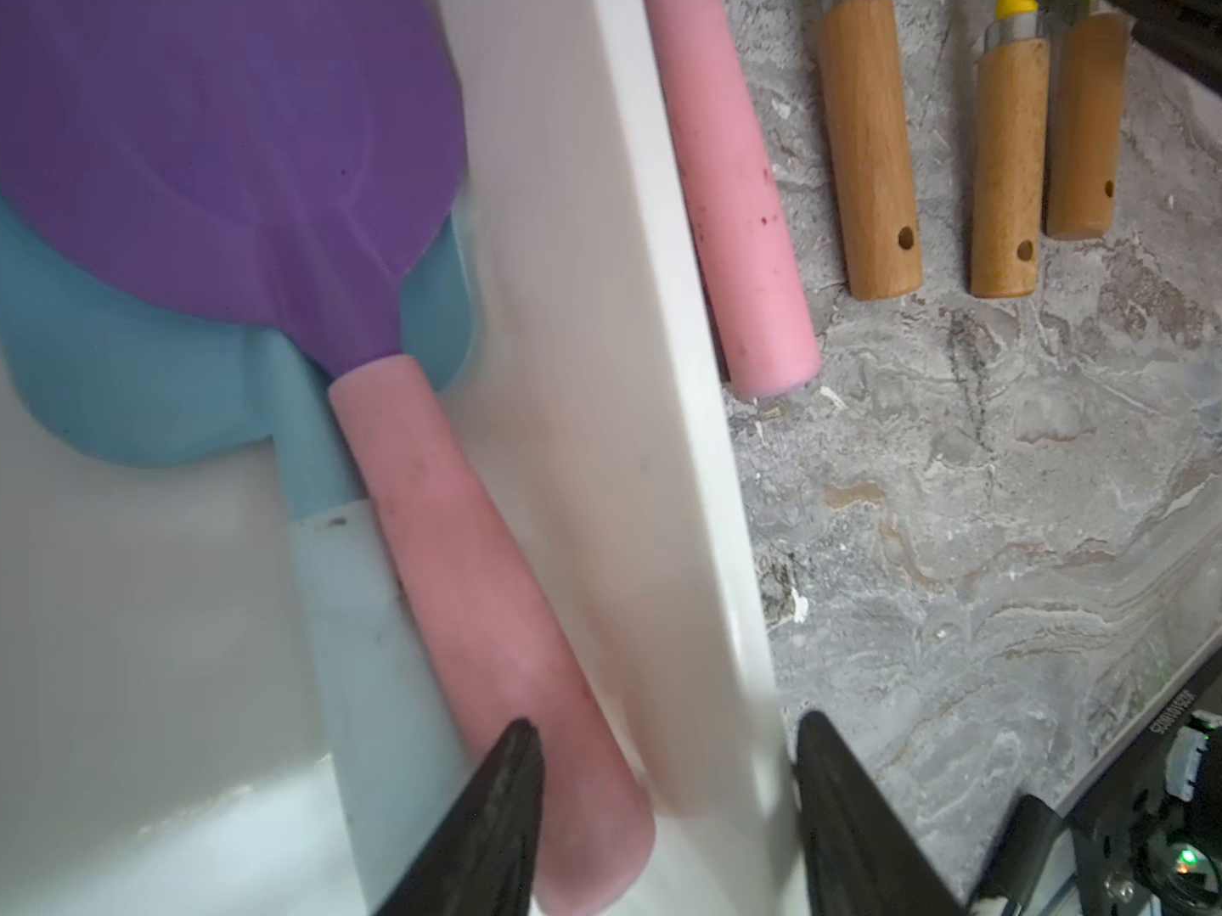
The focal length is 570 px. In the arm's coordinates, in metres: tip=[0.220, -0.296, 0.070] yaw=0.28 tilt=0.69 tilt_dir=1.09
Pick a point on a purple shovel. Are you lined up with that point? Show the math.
Purple shovel: at (173, 120)
Going straight down, the gripper lands at: (667, 741)
Error right in the image: about -0.072 m
Error up in the image: about 0.098 m
Image right, in the arm's axes = (cos(yaw), sin(yaw)) = (cos(0.28), sin(0.28)) = (0.961, 0.276)
Image up, in the arm's axes = (-sin(yaw), cos(yaw)) = (-0.276, 0.961)
Move = error right * image right + error up * image up = -0.072 * (0.961, 0.276) + 0.098 * (-0.276, 0.961) = (-0.096, 0.074) m
New position = tip + move = (0.220, -0.296) + (-0.096, 0.074) = (0.124, -0.222) m
Distance to move = sqrt((-0.096)^2 + 0.074^2) = 0.121 m
Lined up (within 0.02 m)? 0.121 >= 0.02, so no
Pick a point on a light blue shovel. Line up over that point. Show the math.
Light blue shovel: at (131, 374)
Going straight down, the gripper lands at: (667, 741)
Error right in the image: about -0.078 m
Error up in the image: about 0.059 m
Image right, in the arm's axes = (cos(yaw), sin(yaw)) = (cos(0.28), sin(0.28)) = (0.961, 0.276)
Image up, in the arm's axes = (-sin(yaw), cos(yaw)) = (-0.276, 0.961)
Move = error right * image right + error up * image up = -0.078 * (0.961, 0.276) + 0.059 * (-0.276, 0.961) = (-0.091, 0.035) m
New position = tip + move = (0.220, -0.296) + (-0.091, 0.035) = (0.129, -0.261) m
Distance to move = sqrt((-0.091)^2 + 0.035^2) = 0.097 m
Lined up before the move (within 0.02 m)? 0.097 >= 0.02, so no
